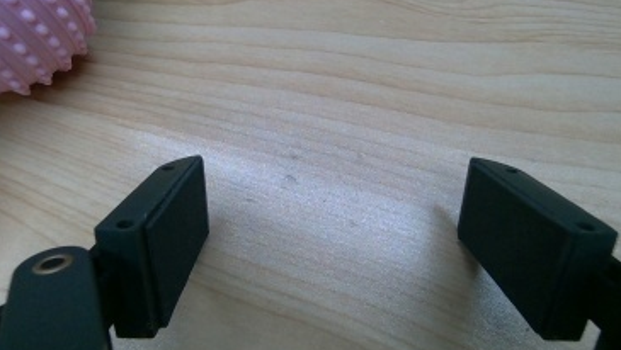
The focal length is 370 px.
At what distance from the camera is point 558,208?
0.064 m

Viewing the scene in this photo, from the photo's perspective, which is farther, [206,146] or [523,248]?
[206,146]

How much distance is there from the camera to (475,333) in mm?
92

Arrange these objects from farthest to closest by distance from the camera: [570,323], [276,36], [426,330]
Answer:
1. [276,36]
2. [426,330]
3. [570,323]

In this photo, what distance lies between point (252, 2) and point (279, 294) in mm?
112

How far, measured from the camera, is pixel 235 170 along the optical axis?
0.111 m

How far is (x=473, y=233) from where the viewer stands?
0.087 meters

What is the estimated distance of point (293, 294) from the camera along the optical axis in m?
0.095

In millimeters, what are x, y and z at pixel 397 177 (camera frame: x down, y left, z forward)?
(1, -26, 111)

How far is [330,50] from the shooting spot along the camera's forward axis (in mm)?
134

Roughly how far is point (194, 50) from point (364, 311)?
0.345 feet

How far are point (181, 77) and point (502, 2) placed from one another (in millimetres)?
128

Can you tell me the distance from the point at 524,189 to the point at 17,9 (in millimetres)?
127

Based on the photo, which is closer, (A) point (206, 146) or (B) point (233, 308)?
(B) point (233, 308)

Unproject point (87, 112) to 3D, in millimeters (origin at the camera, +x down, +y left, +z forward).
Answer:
(-21, 74, 120)

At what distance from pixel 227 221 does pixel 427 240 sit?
0.056 meters

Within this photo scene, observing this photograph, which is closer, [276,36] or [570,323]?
[570,323]

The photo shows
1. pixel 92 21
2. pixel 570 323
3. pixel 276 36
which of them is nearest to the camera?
pixel 570 323

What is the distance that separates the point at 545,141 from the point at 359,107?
0.059 meters

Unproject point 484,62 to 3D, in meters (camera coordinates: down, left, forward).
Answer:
(-0.041, -0.062, 0.132)

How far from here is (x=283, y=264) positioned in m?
0.099

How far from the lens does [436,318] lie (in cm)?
9.3

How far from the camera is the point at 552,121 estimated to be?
0.121m
